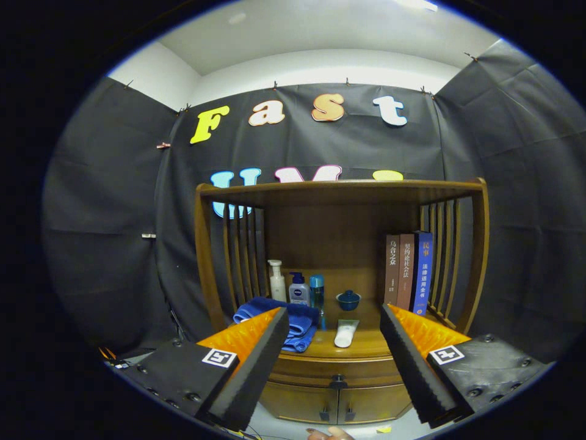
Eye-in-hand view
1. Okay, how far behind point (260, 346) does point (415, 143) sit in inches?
The gap is 34.4 in.
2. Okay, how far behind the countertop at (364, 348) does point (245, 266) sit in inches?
The gap is 9.1 in.
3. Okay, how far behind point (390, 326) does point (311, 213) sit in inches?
The gap is 23.0 in.
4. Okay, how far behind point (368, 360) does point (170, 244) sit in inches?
The gap is 33.1 in.
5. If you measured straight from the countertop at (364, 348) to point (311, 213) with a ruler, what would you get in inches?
It comes to 19.6 in.
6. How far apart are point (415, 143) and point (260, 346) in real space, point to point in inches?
Looks like 51.0 in.
